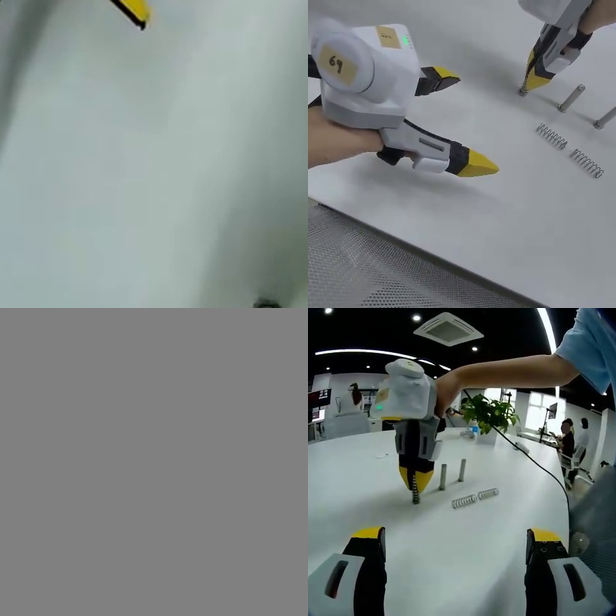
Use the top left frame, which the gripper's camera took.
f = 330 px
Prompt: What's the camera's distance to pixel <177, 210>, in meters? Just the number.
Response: 0.155

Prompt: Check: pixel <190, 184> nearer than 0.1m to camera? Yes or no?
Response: no

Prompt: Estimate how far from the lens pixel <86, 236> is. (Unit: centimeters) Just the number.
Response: 17.2

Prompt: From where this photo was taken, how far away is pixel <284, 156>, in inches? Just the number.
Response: 5.6

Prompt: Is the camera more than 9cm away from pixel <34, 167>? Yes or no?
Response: yes

